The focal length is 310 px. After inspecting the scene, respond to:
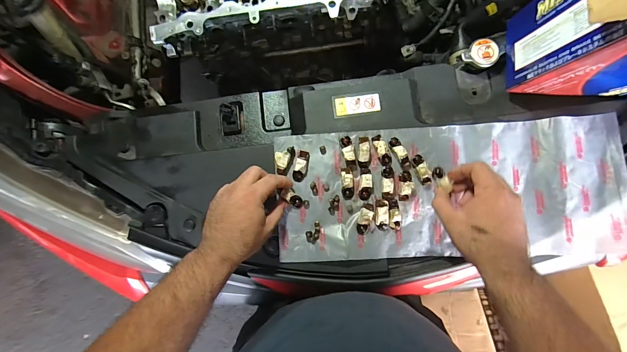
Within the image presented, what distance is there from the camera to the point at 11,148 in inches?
17.10

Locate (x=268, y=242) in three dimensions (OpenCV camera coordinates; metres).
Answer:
(-0.066, 0.098, 0.453)

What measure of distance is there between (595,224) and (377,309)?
32.1 centimetres

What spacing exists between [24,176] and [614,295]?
147.6 cm

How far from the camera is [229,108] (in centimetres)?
48.1

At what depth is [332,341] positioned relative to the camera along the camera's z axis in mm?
269

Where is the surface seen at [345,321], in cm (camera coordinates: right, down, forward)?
(3.1, 13.8, 29.3)

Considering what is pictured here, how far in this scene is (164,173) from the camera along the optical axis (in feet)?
1.52

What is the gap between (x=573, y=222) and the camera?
1.349ft

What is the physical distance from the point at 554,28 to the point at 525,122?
0.397 ft

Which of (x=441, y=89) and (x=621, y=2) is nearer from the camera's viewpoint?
(x=621, y=2)

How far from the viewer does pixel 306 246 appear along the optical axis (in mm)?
450

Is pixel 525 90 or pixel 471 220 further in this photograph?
pixel 525 90

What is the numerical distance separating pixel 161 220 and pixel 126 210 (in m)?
0.05

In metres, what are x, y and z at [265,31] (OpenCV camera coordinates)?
(-0.109, -0.330, 0.707)

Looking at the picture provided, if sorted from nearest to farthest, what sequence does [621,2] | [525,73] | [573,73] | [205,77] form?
[621,2]
[573,73]
[525,73]
[205,77]

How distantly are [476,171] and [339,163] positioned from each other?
0.18m

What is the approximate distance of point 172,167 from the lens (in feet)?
1.52

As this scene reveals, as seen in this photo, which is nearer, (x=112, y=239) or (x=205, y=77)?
(x=112, y=239)

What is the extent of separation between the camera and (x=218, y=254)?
34.3 centimetres

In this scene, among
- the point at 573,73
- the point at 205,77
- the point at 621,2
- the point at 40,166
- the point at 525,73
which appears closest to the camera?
the point at 621,2

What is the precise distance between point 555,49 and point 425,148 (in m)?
0.18

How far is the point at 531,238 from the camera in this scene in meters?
0.42
